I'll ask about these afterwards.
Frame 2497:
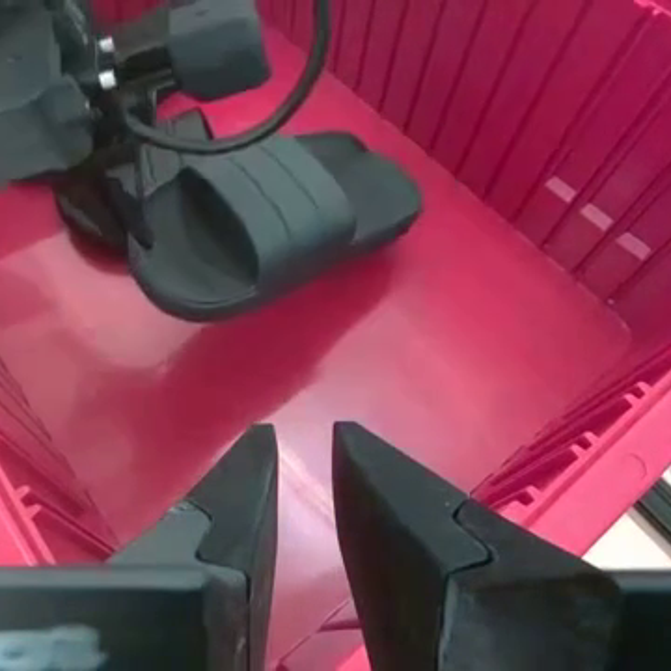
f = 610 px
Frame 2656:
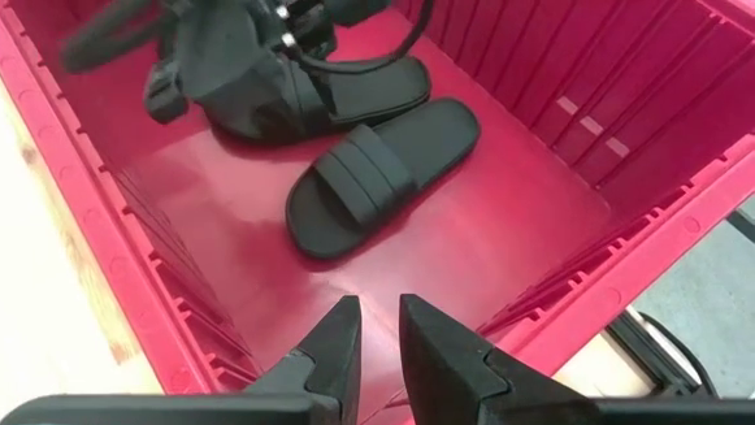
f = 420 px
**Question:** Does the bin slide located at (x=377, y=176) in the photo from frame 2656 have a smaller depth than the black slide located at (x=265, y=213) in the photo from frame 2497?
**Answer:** No.

